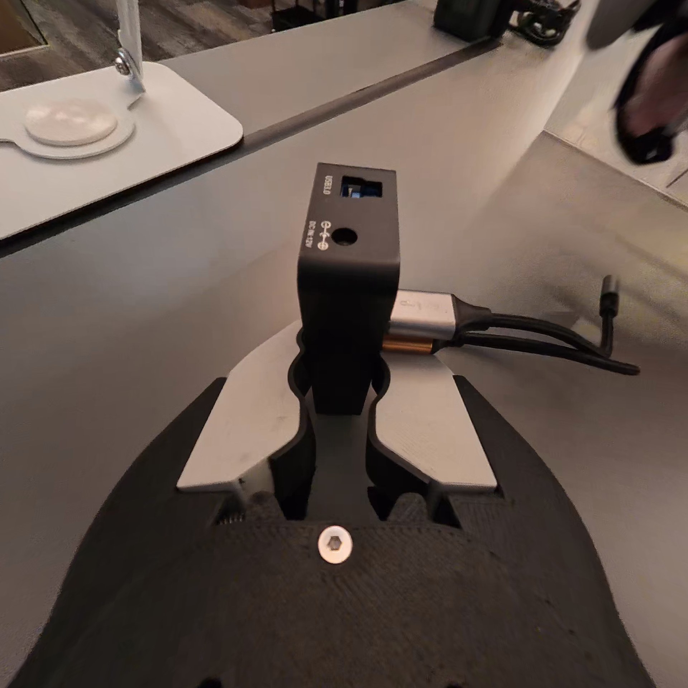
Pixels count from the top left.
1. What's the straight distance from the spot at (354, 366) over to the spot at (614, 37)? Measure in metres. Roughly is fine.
0.19m
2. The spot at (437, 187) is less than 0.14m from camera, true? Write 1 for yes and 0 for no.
0
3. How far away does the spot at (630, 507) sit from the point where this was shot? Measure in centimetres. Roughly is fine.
15cm
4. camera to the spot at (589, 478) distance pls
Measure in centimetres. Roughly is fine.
16cm
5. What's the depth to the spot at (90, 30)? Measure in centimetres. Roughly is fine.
173cm
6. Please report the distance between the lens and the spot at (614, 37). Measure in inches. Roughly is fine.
5in
